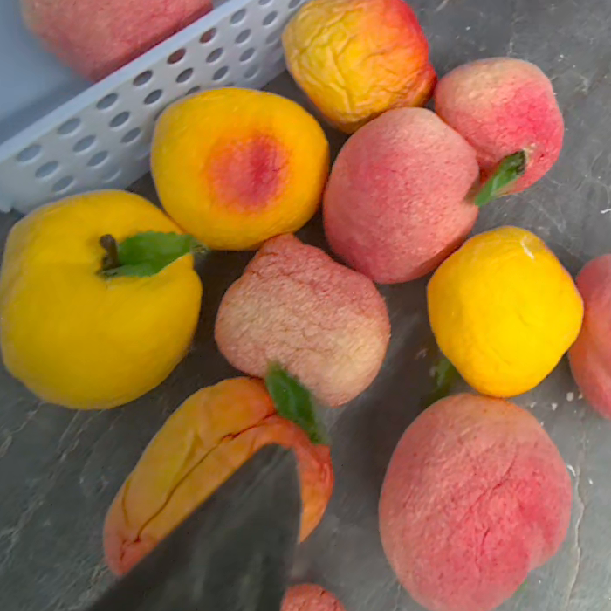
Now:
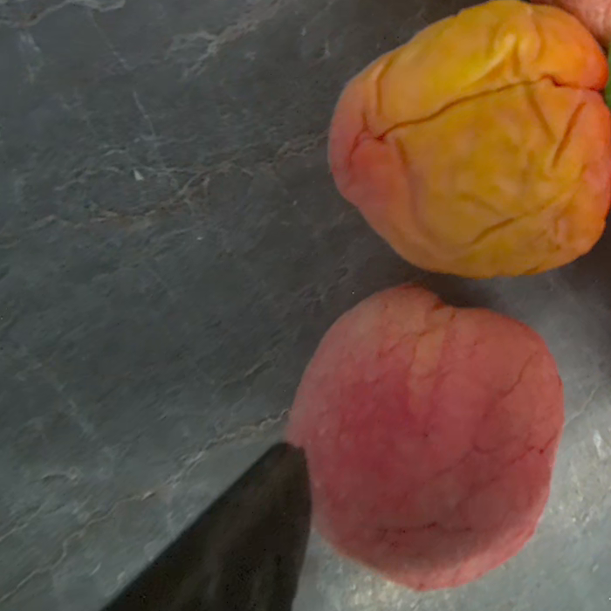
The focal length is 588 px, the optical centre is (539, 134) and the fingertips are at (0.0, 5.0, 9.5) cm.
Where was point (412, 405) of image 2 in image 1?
out of view
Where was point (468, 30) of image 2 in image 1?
[167, 438]
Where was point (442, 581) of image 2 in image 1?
out of view
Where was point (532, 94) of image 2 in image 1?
[218, 454]
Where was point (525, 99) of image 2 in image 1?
[215, 459]
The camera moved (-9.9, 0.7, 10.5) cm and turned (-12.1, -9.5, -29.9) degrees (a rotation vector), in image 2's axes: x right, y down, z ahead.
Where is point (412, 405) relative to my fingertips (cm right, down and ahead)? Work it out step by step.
Same point in image 1: out of view, so can't triangulate
Estimated depth ≈ 11.5 cm
Right of the camera ≈ -2.5 cm
Down from the camera ≈ 5.0 cm
From the fingertips = (right, down, depth) − fingertips = (-2.5, 5.0, 11.5) − (0.0, 5.0, 9.5) = (-2.5, 0.0, 2.0) cm
If I closed now, would that point be between the fingertips? no
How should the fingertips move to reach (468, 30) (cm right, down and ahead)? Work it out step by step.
Same point in image 1: (167, 438)
Lens distortion: small
With the camera's turn undone = (167, 438) rotated by (12.1, 9.5, 29.9) degrees = (246, 113)
Disparity in x = 246 − 468 = -222 px
Pixels from centre = 246 − 539 = -293 px
Depth = (focal length × move right − pixels from centre × move ahead) ÷ disparity = (588 × (-9.9) − (-293) × 10.5) ÷ (-222) = (-5821.2 − (-3076.5)) ÷ (-222) = -2744.7 ÷ (-222) = 12.4 cm
Right of the camera = (x − centre x) × depth ÷ focal length = (468 − 539) × 12.4 ÷ 588 = -1.5 cm
Down from the camera = (y − centre y) × depth ÷ focal length = (30 − 134) × 12.4 ÷ 588 = -2.2 cm
From the fingertips = (right, down, depth) − fingertips = (-1.5, -2.2, 12.4) − (0.0, 5.0, 9.5) = (-1.5, -7.2, 2.9) cm
If I closed now, would that point be between the fingertips? no
